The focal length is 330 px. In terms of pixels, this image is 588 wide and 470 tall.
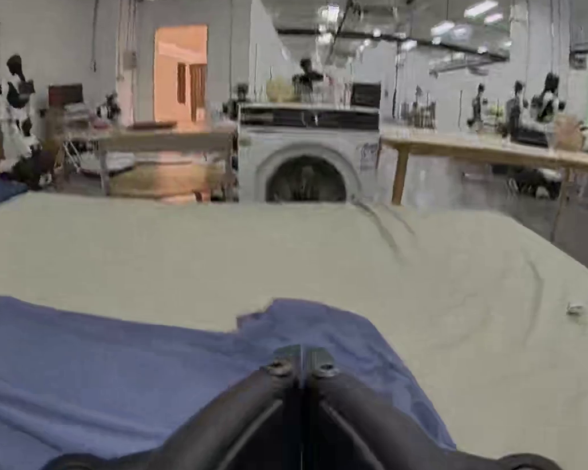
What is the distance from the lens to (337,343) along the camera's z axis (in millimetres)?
363

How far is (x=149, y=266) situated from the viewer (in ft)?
1.840

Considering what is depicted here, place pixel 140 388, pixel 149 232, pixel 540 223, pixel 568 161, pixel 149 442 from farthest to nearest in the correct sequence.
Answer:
pixel 540 223
pixel 568 161
pixel 149 232
pixel 140 388
pixel 149 442

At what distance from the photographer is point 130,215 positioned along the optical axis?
31.64 inches

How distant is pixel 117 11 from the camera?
14.372 ft

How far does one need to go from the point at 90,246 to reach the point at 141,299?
26.0 centimetres

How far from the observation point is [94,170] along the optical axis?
334.5 cm

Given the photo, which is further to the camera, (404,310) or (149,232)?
(149,232)

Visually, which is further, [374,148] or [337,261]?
[374,148]

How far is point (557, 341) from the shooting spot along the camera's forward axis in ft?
1.188

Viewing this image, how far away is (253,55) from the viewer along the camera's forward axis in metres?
5.705

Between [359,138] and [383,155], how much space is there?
17.4cm

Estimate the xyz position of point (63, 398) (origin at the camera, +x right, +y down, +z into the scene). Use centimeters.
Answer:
(-24.1, 17.8, 26.2)

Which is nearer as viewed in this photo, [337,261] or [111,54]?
[337,261]

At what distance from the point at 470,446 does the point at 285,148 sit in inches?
46.79

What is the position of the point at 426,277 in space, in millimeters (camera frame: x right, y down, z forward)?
(234, 79, 545)

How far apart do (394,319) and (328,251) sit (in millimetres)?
230

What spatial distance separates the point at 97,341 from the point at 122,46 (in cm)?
643.1

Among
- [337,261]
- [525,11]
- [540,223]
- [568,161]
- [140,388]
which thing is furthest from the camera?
[525,11]

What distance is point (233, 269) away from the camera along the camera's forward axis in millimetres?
568

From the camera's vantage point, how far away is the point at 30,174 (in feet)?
8.935

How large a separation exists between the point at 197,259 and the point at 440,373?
45.3cm

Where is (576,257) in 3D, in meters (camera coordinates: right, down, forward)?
(2.063, 0.220, 1.793)
